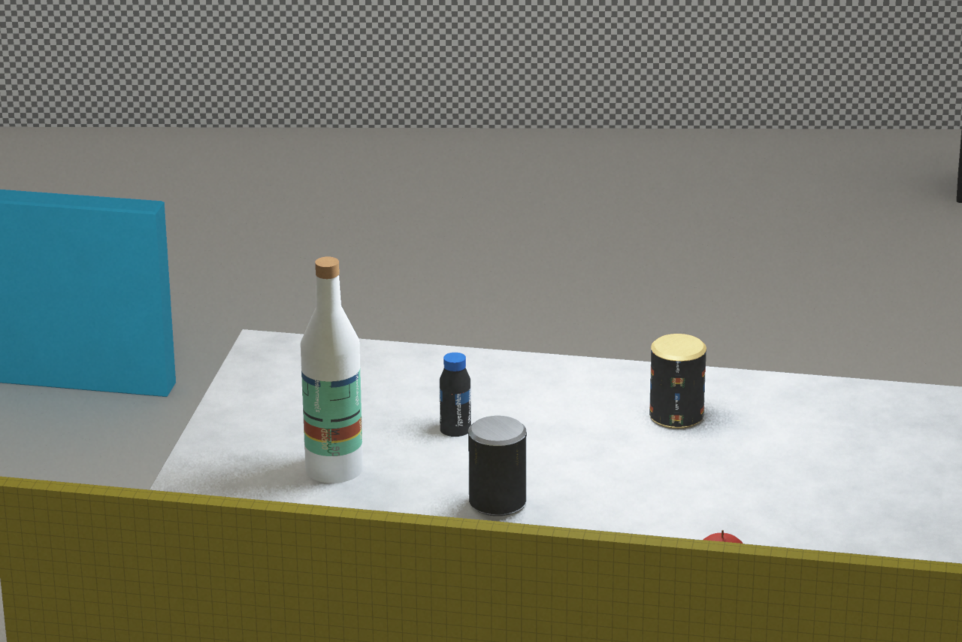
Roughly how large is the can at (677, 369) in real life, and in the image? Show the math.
True size: about 12.6 cm
Edges: (676, 428), (679, 334)
Apparent size = sqrt((679 - 676)^2 + (428 - 334)^2) = 94 px
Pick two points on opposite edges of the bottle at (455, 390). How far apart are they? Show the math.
True size: about 11.7 cm
Edges: (455, 352), (455, 436)
Apparent size = 436 - 352 = 84 px
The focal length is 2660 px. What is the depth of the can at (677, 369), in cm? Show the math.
Distance from the camera = focal length * true size / apparent size = 2660 * 12.6 / 94 = 356.6 cm
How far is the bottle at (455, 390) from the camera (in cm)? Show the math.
Distance from the camera = focal length * true size / apparent size = 2660 * 11.7 / 84 = 370.5 cm
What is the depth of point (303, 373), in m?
3.420
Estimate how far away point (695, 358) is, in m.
3.547
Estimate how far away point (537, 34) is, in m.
6.138
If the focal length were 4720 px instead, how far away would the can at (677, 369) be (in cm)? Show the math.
Distance from the camera = focal length * true size / apparent size = 4720 * 12.6 / 94 = 632.7 cm
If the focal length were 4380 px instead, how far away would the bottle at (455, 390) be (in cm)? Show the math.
Distance from the camera = focal length * true size / apparent size = 4380 * 11.7 / 84 = 610.1 cm
